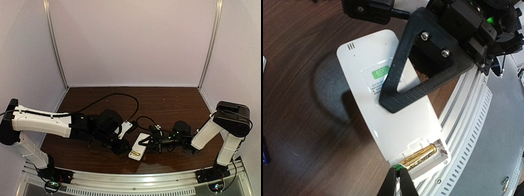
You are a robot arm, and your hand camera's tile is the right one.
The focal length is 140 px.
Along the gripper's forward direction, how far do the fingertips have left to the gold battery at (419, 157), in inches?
Roughly 0.5in
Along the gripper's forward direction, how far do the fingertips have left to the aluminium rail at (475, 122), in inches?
Roughly 7.1in
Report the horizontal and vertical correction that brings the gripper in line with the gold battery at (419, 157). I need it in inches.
0.7in to the right, 0.1in up
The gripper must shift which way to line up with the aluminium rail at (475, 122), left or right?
Right
